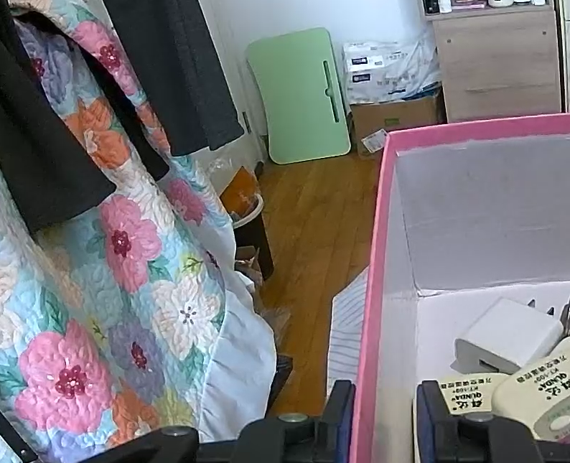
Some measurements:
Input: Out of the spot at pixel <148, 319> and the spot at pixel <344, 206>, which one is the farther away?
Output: The spot at pixel <344, 206> is deeper.
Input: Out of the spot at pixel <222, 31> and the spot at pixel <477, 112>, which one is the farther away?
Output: The spot at pixel <222, 31> is deeper.
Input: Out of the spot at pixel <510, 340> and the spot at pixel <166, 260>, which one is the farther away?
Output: The spot at pixel <166, 260> is deeper.
